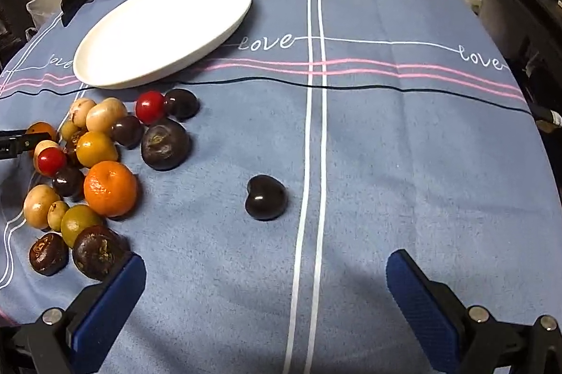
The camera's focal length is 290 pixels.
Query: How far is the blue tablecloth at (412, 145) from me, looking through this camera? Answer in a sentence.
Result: The camera is 21 cm from the blue tablecloth at (412, 145).
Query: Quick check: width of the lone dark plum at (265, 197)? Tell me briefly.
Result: Looks like 3 cm.
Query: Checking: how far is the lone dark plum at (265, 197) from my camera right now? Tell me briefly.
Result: Depth: 20 cm.
